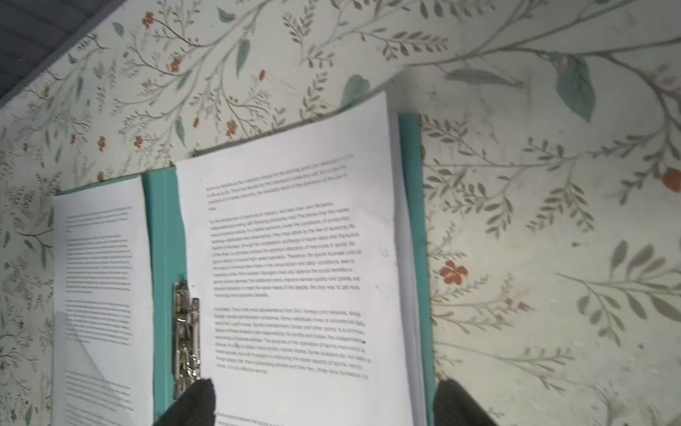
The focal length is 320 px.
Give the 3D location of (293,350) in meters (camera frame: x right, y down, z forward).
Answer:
(-0.036, 0.098, 0.240)

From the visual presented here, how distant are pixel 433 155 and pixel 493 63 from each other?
0.194 feet

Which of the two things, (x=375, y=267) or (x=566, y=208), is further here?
(x=375, y=267)

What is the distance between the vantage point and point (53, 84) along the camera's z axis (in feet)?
1.43

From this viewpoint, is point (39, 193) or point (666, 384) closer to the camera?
point (666, 384)

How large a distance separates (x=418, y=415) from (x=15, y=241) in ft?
2.02

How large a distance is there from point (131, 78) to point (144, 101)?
0.123ft

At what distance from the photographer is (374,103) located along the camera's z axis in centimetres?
22.3

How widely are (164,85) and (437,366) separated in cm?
34.8

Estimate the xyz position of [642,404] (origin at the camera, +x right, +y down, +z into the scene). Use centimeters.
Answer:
(14.2, 8.5, 15.7)

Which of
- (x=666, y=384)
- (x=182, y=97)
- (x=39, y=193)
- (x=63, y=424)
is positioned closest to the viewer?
(x=666, y=384)

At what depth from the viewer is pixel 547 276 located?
0.17m

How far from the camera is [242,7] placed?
28.3cm

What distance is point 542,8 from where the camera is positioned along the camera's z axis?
0.18m

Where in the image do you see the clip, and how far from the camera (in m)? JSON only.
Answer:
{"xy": [185, 332], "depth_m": 0.288}

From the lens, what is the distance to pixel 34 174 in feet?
1.46

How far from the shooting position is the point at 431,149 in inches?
8.07

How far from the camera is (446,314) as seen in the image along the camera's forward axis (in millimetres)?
196
